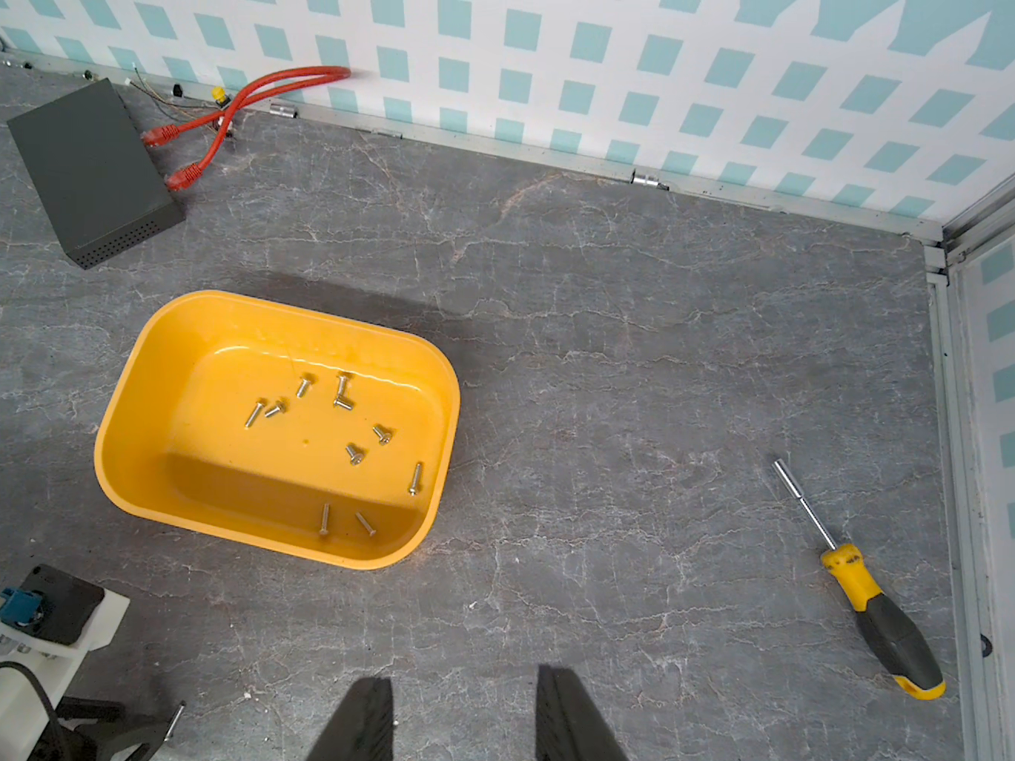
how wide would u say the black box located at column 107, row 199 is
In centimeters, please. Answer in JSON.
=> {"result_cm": 10.0}
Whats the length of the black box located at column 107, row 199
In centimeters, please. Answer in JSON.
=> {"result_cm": 16.0}
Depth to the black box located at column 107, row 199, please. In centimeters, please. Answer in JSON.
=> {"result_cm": 44.9}
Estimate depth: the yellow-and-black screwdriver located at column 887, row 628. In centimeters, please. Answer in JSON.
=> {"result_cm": 36.7}
